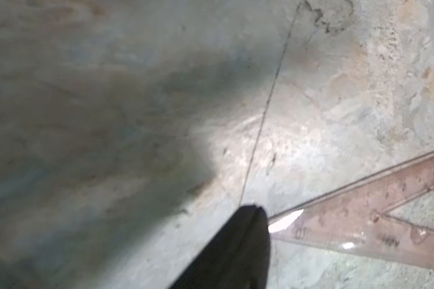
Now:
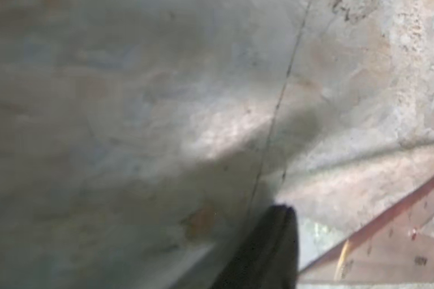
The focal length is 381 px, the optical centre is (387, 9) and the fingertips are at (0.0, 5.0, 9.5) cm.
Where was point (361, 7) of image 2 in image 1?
[340, 21]
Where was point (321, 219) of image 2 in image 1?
[305, 200]
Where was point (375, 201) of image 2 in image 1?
[356, 188]
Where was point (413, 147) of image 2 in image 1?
[393, 145]
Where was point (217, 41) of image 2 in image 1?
[218, 48]
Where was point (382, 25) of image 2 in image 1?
[359, 36]
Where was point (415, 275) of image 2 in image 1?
[396, 259]
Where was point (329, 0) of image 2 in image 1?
[311, 15]
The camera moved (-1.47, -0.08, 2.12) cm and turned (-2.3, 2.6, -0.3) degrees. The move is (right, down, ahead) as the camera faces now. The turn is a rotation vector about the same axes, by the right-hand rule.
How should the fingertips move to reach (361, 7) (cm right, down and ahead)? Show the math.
In image 1: (340, 21)
Lens distortion: small
Corrected for the turn = (340, 21) rotated by (2.3, -2.6, 0.3) degrees = (322, 5)
Parallax in x = 322 - 361 = -39 px
Pixels from centre = 322 - 387 = -65 px
Depth = (focal length × move right - pixels from centre × move ahead) / parallax = (381 × (-1.47) - (-65) × 2.12) / (-39) = (-560.07 - (-137.8)) / (-39) = -422.27 / (-39) = 10.8 cm
Right of the camera = (x - centre x) × depth / focal length = (361 - 387) × 10.8 / 381 = -0.7 cm
Down from the camera = (y - centre y) × depth / focal length = (7 - 9) × 10.8 / 381 = -0.1 cm
From the fingertips = (right, down, depth) - fingertips = (-0.7, -0.1, 10.8) - (0.0, 5.0, 9.5) = (-0.7, -5.1, 1.3) cm
Between the fingers? no
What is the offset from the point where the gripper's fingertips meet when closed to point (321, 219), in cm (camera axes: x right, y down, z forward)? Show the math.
In image 1: (305, 200)
Lens distortion: small
Corrected for the turn = (305, 200) rotated by (2.3, -2.6, 0.3) degrees = (288, 183)
Parallax in y = 183 - 219 = -36 px
Pixels from centre = 183 - 9 = 174 px
Depth = (focal length × move down - pixels from centre × move ahead) / parallax = (381 × (-0.08) - 174 × 2.12) / (-36) = (-30.48 - 368.88) / (-36) = -399.36 / (-36) = 11.1 cm
Right of the camera ≈ -1.9 cm
Down from the camera ≈ 5.7 cm
From the fingertips = (right, down, depth) - fingertips = (-1.9, 5.7, 11.1) - (0.0, 5.0, 9.5) = (-1.9, 0.7, 1.6) cm
Between the fingers? maybe
